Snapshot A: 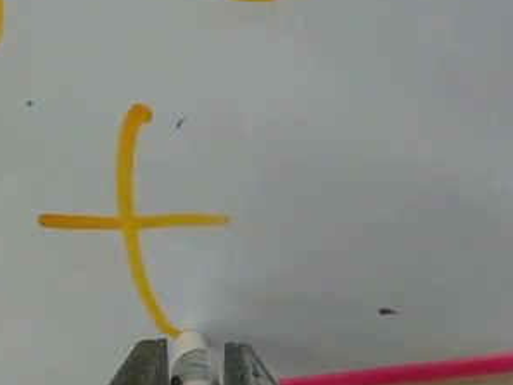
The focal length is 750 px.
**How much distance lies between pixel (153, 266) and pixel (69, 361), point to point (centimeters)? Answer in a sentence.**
distance from pixel (153, 266) to pixel (69, 361) is roughly 4.6 cm

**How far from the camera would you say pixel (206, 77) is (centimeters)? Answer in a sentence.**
The image puts pixel (206, 77) at a depth of 15.1 cm.

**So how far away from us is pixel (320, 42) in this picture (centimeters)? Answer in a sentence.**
The z-distance from the camera to pixel (320, 42) is 14.4 cm.

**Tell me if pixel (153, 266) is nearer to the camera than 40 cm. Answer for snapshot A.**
yep

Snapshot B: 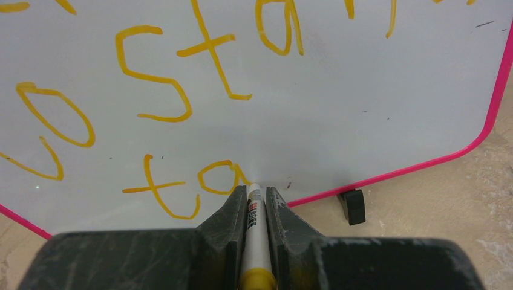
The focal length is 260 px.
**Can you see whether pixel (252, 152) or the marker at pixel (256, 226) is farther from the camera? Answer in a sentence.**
Comparing how far pixel (252, 152) and the marker at pixel (256, 226) are from the camera, the farther is pixel (252, 152).

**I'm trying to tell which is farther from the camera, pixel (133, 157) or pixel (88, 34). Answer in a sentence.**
From the camera's viewpoint, the farther of pixel (133, 157) and pixel (88, 34) is pixel (133, 157).

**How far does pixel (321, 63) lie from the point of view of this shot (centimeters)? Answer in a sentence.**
The depth at pixel (321, 63) is 14.0 cm.

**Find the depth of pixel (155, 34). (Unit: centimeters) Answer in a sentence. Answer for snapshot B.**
Measured from the camera, pixel (155, 34) is 12.4 cm away.

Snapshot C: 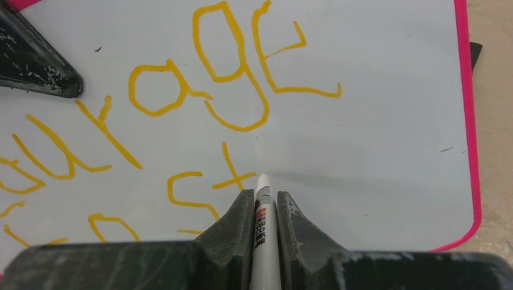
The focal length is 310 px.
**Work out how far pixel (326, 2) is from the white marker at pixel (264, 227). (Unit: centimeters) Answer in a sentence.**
From pixel (326, 2) to the white marker at pixel (264, 227) it is 11.7 cm.

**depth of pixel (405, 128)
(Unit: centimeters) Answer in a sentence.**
Relative to the camera, pixel (405, 128) sits at a depth of 19.3 cm.

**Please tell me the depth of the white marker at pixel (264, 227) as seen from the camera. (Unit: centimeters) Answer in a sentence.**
From the lens, the white marker at pixel (264, 227) is about 10.7 cm away.

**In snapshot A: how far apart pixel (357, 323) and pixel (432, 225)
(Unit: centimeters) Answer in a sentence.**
The actual distance between pixel (357, 323) and pixel (432, 225) is close to 3.5 cm.

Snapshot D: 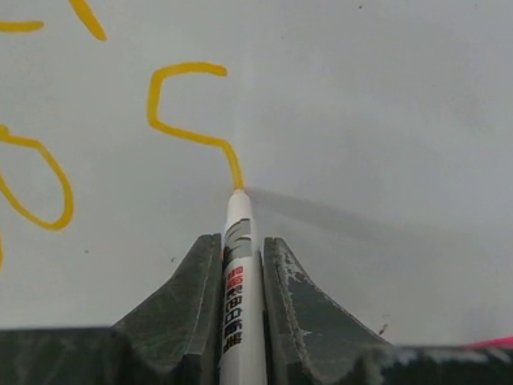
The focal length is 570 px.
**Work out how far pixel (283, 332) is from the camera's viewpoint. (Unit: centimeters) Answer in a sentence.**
Measured from the camera, pixel (283, 332) is 8.7 cm away.

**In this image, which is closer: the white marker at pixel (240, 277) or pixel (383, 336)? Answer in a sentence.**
Of pixel (383, 336) and the white marker at pixel (240, 277), the one nearer the lens is the white marker at pixel (240, 277).

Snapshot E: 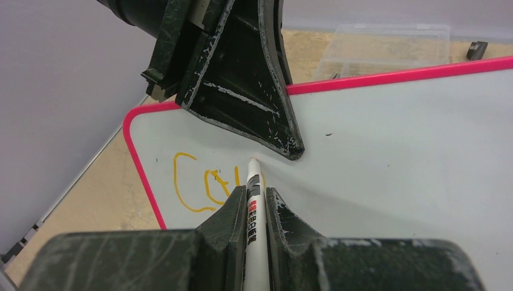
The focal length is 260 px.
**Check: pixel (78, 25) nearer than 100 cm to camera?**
yep

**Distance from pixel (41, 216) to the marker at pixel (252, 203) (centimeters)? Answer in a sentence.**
A string stretched from the marker at pixel (252, 203) to pixel (41, 216) would measure 64.3 cm.

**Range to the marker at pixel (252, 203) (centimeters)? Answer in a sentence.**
Measured from the camera, the marker at pixel (252, 203) is 12.3 cm away.

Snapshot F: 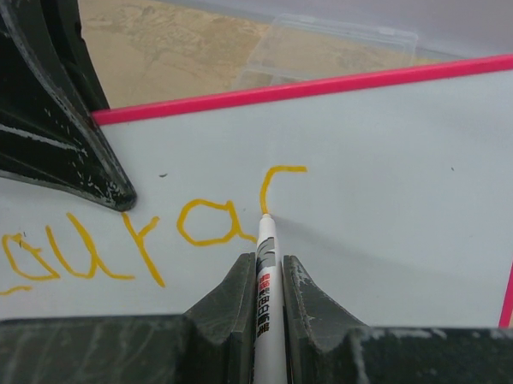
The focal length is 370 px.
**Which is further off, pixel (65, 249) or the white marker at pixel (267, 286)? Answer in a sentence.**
Comparing pixel (65, 249) with the white marker at pixel (267, 286), the object at greater depth is pixel (65, 249).

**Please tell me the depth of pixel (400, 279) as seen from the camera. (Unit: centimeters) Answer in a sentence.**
The image puts pixel (400, 279) at a depth of 20.8 cm.

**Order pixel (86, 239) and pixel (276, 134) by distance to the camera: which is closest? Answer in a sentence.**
Looking at pixel (86, 239) and pixel (276, 134), the camera sits closer to pixel (276, 134).

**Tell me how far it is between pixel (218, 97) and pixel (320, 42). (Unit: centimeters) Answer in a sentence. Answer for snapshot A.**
As the crow flies, pixel (218, 97) to pixel (320, 42) is 2.3 cm.

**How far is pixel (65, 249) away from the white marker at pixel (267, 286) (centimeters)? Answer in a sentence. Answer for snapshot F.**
The distance from pixel (65, 249) to the white marker at pixel (267, 286) is 13.6 cm.

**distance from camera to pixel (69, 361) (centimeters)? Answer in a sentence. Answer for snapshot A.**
Looking through the camera, pixel (69, 361) is about 20.4 cm away.

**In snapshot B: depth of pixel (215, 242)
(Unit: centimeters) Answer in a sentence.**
By my estimate, pixel (215, 242) is 7.2 cm from the camera.

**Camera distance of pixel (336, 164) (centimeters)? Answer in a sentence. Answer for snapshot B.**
By my estimate, pixel (336, 164) is 19.0 cm from the camera.

